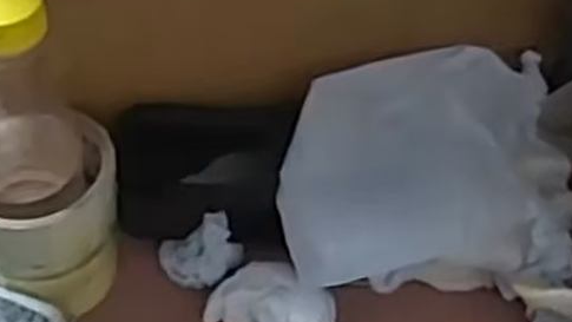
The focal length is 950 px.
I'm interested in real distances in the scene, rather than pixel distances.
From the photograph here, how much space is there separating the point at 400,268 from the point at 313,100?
0.345 ft

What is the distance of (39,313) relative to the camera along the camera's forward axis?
0.494 meters

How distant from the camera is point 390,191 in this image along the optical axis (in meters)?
0.519

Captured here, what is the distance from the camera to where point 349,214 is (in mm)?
521

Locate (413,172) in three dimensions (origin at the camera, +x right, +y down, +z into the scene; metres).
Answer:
(0.069, 0.006, 0.515)

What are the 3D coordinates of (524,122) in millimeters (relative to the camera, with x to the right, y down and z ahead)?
(137, -22, 540)

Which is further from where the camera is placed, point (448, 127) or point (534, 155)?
point (534, 155)

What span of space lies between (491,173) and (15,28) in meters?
0.257

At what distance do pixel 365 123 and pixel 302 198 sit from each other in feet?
0.176

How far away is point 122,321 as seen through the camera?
0.531 m

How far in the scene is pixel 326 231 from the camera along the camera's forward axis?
1.713 ft

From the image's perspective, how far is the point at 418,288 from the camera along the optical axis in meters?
0.557

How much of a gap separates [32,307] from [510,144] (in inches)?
10.73

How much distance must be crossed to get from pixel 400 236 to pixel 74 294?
0.180 meters

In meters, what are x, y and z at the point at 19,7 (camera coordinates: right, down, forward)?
(-0.119, -0.068, 0.420)

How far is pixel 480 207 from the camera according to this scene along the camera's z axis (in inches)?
20.26

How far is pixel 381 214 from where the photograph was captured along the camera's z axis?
52.1 centimetres

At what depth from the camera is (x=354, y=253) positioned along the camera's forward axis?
525 millimetres

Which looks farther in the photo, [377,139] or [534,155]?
[534,155]

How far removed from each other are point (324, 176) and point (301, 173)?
13 mm
